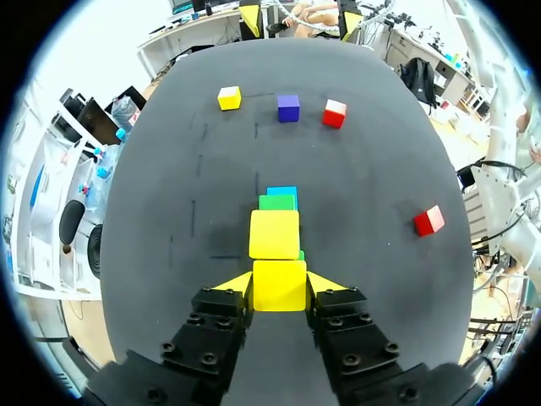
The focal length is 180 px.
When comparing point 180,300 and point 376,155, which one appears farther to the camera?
point 376,155

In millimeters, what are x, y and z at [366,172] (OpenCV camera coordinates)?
(119, -47, 219)

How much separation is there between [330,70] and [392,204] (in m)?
0.324

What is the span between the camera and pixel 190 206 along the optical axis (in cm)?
21.1

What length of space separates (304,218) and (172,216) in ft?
0.560

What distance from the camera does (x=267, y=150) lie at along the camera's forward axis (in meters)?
0.232

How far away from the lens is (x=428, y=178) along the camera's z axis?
215 millimetres

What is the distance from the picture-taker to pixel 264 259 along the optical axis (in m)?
0.103

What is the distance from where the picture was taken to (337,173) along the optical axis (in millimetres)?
219

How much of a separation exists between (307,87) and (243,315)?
353 millimetres

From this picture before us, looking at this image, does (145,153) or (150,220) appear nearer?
(150,220)

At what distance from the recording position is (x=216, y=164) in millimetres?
229

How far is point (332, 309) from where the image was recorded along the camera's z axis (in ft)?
0.225

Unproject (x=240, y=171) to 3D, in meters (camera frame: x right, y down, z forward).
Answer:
(-0.050, -0.046, 0.224)

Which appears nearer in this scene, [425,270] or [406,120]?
[425,270]

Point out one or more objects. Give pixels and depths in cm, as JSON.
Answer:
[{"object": "top yellow cube", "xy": [275, 234], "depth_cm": 10.6}, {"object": "held cube", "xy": [279, 285], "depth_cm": 9.8}]

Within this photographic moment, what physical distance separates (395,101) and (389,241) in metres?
0.306

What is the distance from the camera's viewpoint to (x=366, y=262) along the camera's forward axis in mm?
182
